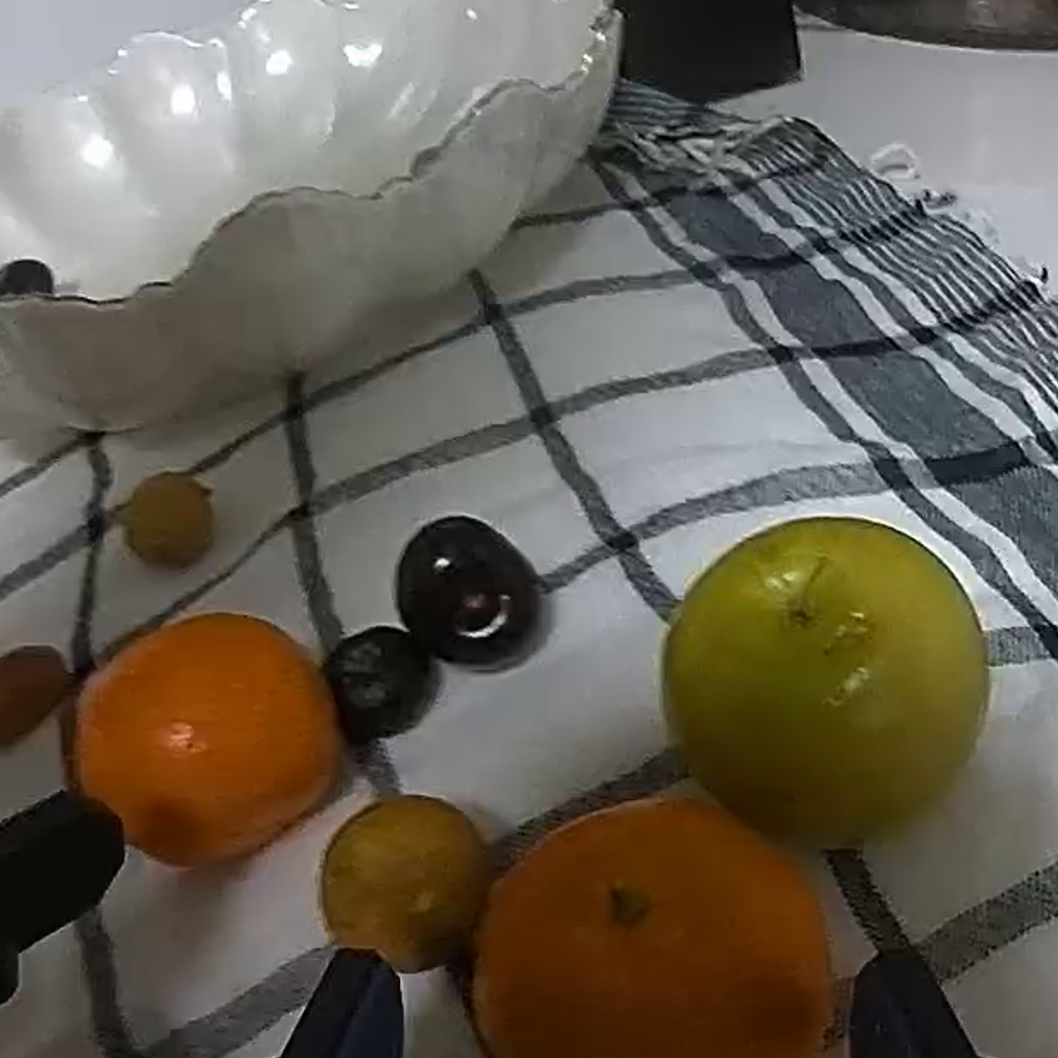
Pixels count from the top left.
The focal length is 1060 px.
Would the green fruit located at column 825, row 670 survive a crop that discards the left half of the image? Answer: Yes.
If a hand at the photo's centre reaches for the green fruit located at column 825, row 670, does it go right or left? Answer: Right.
